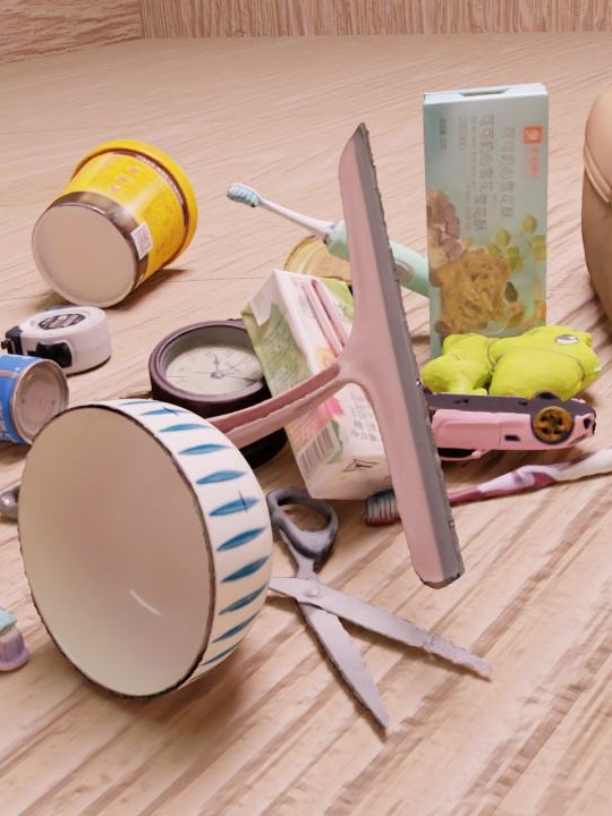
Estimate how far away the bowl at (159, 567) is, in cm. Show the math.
Endpoints: (144, 400), (144, 698)
Actual size ≈ 12.1 cm
Size in the image = 698 - 400 = 298 px
Focal length ≈ 1040 px
Distance from the camera = focal length * actual size / size in the image = 1040 * 12.1 / 298 = 42.2 cm
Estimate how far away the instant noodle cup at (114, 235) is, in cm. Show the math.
Endpoints: (176, 163), (51, 287)
Actual size ≈ 14.9 cm
Size in the image = sqrt((176 - 51)^2 + (287 - 163)^2) = 176 px
Distance from the camera = focal length * actual size / size in the image = 1040 * 14.9 / 176 = 88.0 cm
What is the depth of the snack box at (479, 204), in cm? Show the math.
Endpoints: (486, 87), (486, 335)
Actual size ≈ 15.8 cm
Size in the image = 335 - 87 = 248 px
Distance from the camera = focal length * actual size / size in the image = 1040 * 15.8 / 248 = 66.3 cm
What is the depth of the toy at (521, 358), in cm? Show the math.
Endpoints: (423, 366), (600, 372)
Actual size ≈ 10.7 cm
Size in the image = sqrt((600 - 423)^2 + (372 - 366)^2) = 177 px
Distance from the camera = focal length * actual size / size in the image = 1040 * 10.7 / 177 = 62.9 cm
